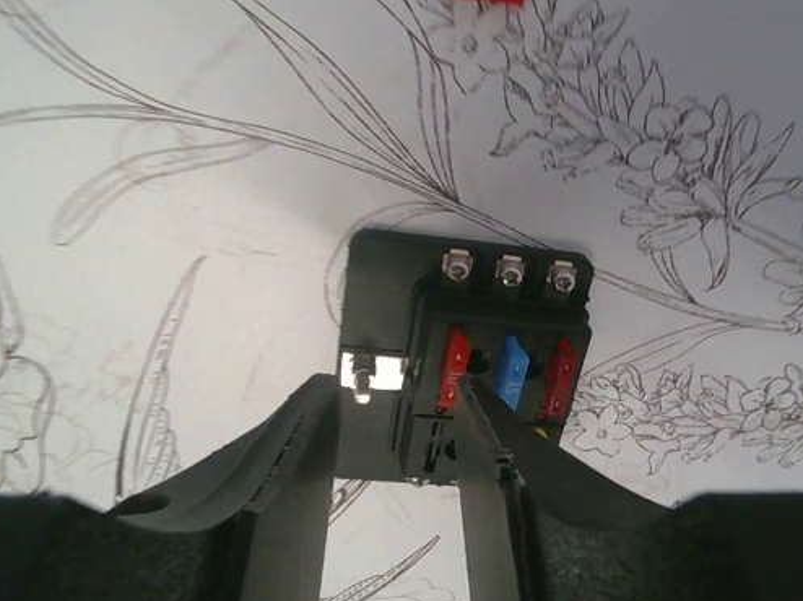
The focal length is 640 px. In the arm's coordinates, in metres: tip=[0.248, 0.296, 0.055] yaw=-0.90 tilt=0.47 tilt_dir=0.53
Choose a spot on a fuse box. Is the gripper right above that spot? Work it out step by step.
Fuse box: at (439, 309)
Spot straight below the gripper: (378, 318)
Gap right in the image: about 0.017 m
Gap up in the image: about 0.008 m
Image right, in the arm's axes = (cos(yaw), sin(yaw)) = (cos(-0.90), sin(-0.90)) = (0.622, -0.783)
Image up, in the arm's axes = (-sin(yaw), cos(yaw)) = (0.783, 0.622)
Move = gap right * image right + gap up * image up = 0.017 * (0.622, -0.783) + 0.008 * (0.783, 0.622) = (0.017, -0.008) m
Goal = tip + move = (0.248, 0.296) + (0.017, -0.008) = (0.265, 0.288) m
Distance to move = sqrt(0.017^2 + (-0.008)^2) = 0.019 m
Lined up (within 0.02 m)? 0.019 < 0.02, so yes
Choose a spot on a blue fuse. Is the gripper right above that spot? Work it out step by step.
Blue fuse: at (511, 371)
Spot straight below the gripper: (378, 318)
Gap right in the image: about 0.035 m
Gap up in the image: about -0.005 m
Image right, in the arm's axes = (cos(yaw), sin(yaw)) = (cos(-0.90), sin(-0.90)) = (0.622, -0.783)
Image up, in the arm's axes = (-sin(yaw), cos(yaw)) = (0.783, 0.622)
Move = gap right * image right + gap up * image up = 0.035 * (0.622, -0.783) + (-0.005) * (0.783, 0.622) = (0.018, -0.031) m
Goal = tip + move = (0.248, 0.296) + (0.018, -0.031) = (0.266, 0.265) m
Distance to move = sqrt(0.018^2 + (-0.031)^2) = 0.036 m
Lined up (within 0.02 m)? 0.036 >= 0.02, so no
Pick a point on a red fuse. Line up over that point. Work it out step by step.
Red fuse: at (457, 354)
Spot straight below the gripper: (378, 318)
Gap right in the image: about 0.021 m
Gap up in the image: about -0.001 m
Image right, in the arm's axes = (cos(yaw), sin(yaw)) = (cos(-0.90), sin(-0.90)) = (0.622, -0.783)
Image up, in the arm's axes = (-sin(yaw), cos(yaw)) = (0.783, 0.622)
Move = gap right * image right + gap up * image up = 0.021 * (0.622, -0.783) + (-0.001) * (0.783, 0.622) = (0.012, -0.017) m
Goal = tip + move = (0.248, 0.296) + (0.012, -0.017) = (0.260, 0.279) m
Distance to move = sqrt(0.012^2 + (-0.017)^2) = 0.021 m
Lined up before moving (within 0.02 m)? 0.021 >= 0.02, so no
